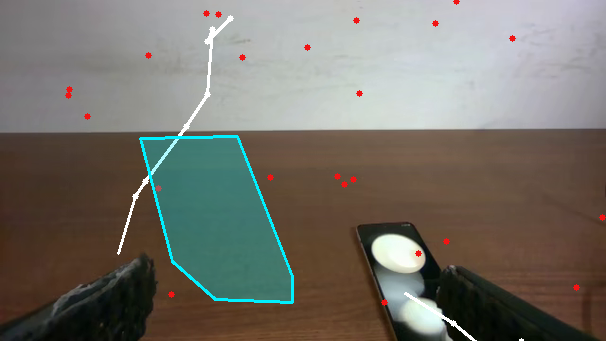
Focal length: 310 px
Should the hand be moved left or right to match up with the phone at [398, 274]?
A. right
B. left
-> A. right
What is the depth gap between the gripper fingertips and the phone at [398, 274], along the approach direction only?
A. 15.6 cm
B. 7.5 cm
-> A. 15.6 cm
